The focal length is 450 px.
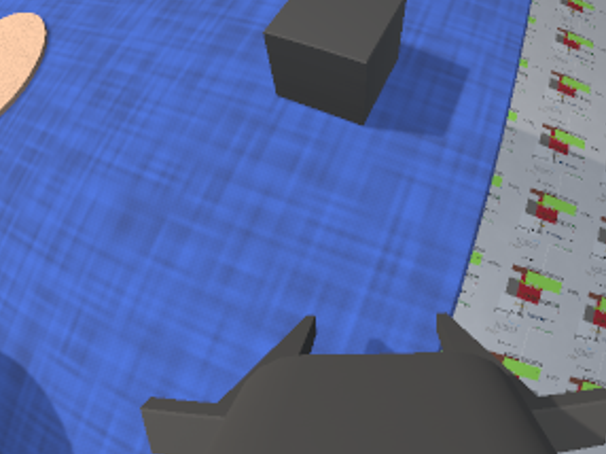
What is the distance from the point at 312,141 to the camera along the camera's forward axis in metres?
0.198

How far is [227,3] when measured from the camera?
9.26 inches

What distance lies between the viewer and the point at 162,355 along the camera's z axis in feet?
0.564

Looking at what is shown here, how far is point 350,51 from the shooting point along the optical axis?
15.9cm

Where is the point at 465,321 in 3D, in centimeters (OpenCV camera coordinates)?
(35.3, 20.9, 92.4)

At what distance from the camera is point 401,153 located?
0.630 ft

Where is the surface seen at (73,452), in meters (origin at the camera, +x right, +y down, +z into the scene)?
(-0.102, 0.096, 0.160)

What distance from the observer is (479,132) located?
192 mm

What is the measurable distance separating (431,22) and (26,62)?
0.245 m

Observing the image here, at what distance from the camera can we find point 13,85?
229mm

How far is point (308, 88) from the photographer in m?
0.190
